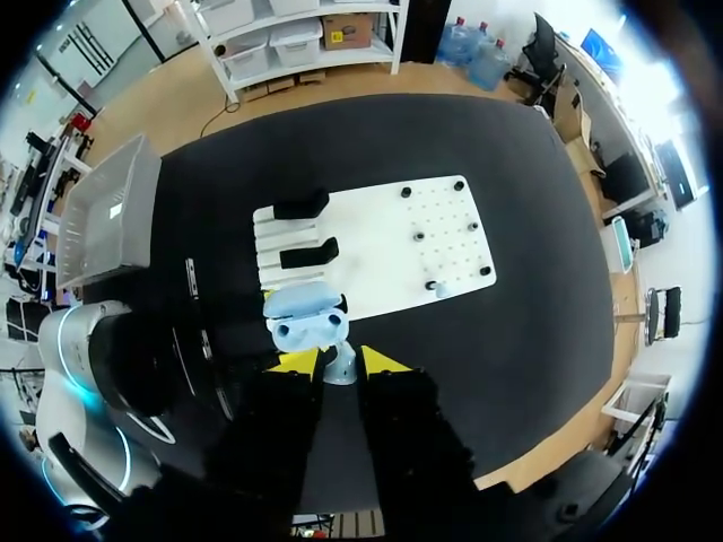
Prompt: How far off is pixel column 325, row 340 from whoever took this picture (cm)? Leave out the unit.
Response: 14

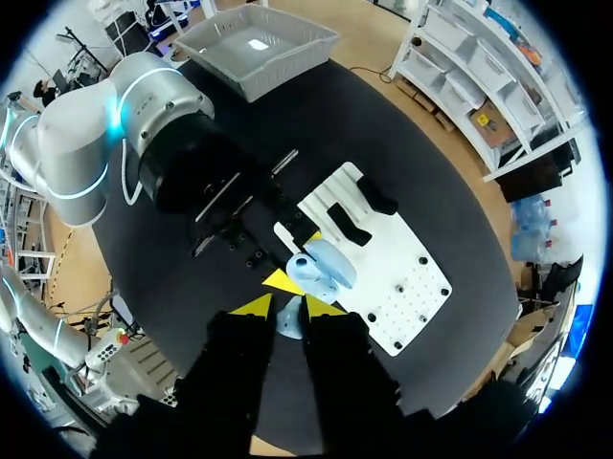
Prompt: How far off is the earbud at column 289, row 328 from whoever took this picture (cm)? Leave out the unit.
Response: 9

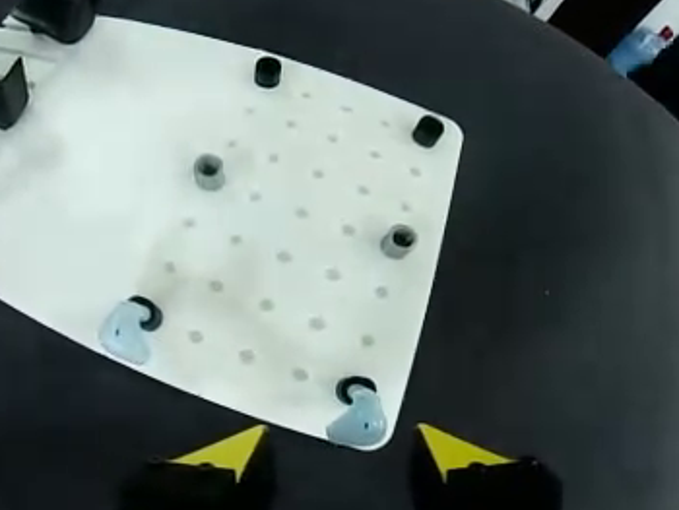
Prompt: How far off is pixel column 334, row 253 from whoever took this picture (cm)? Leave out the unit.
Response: 16

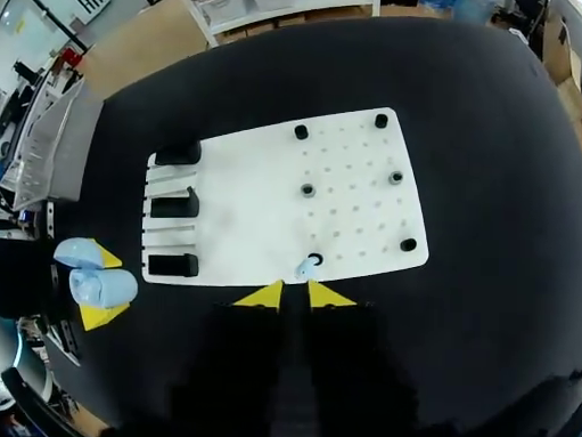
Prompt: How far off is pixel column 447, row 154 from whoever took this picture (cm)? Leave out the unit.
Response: 20

